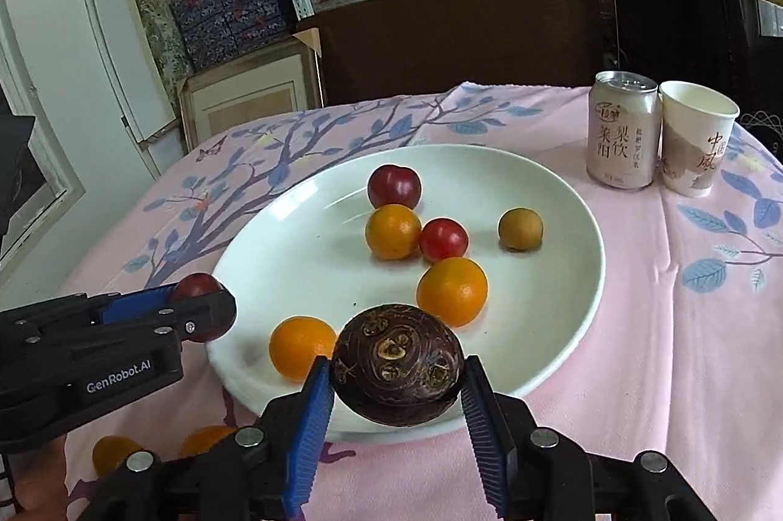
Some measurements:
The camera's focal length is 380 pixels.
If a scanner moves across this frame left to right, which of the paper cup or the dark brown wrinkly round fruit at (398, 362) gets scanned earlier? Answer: The dark brown wrinkly round fruit
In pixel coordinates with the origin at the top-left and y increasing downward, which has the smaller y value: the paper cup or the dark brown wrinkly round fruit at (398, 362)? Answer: The paper cup
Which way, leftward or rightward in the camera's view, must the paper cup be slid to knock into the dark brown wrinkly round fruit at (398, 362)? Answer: Leftward
